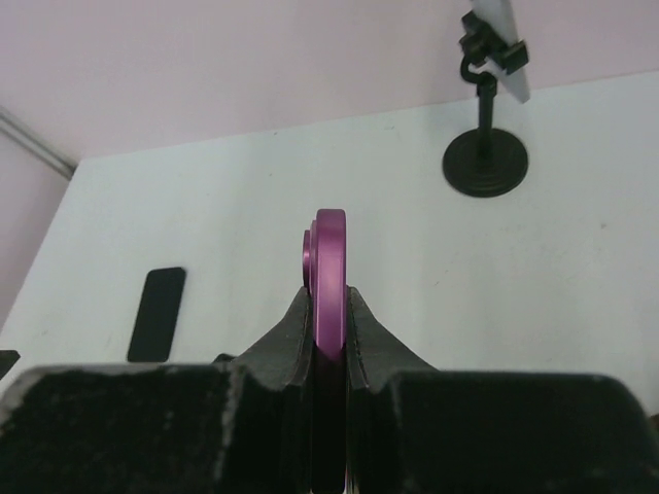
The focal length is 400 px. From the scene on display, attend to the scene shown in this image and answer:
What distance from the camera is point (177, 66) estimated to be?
0.615 m

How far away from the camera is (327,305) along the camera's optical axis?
0.104m

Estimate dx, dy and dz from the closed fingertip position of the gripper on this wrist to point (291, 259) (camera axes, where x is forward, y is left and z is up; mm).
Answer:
(430, 59, 3)

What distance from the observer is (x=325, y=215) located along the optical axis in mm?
110

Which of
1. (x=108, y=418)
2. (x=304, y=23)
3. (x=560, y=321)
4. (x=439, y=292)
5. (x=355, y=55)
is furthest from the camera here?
(x=355, y=55)

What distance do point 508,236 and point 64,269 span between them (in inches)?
29.00

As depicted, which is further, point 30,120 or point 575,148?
point 30,120

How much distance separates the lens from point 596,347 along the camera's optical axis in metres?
0.417

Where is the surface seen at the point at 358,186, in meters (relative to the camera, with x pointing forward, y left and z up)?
(0.603, -0.037, 0.095)

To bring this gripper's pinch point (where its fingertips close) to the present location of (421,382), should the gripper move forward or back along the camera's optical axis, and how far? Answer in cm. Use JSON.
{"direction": "back", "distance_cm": 11.2}

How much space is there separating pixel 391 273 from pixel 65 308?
21.76 inches

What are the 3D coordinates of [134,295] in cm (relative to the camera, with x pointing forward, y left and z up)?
(63.7, 31.8, -7.3)

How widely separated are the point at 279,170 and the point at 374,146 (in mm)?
160

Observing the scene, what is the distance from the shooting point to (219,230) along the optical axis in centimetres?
64.6

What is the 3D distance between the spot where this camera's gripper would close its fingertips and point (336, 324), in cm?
4.7

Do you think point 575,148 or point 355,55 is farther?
point 355,55

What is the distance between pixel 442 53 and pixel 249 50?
0.273 meters

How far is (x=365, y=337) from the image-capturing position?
0.096m

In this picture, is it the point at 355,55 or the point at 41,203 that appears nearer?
the point at 355,55

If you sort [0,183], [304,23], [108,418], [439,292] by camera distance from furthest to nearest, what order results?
[0,183] > [304,23] > [439,292] > [108,418]

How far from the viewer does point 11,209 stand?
2.531 ft

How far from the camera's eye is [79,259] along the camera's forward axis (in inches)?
28.10

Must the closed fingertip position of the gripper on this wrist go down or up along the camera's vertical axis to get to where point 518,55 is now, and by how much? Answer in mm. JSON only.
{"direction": "up", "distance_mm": 194}

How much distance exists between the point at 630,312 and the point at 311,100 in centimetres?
52.0

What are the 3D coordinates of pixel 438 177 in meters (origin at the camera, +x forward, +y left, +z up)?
(0.569, -0.147, 0.103)

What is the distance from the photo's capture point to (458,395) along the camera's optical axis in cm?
3.3

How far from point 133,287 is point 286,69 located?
420 millimetres
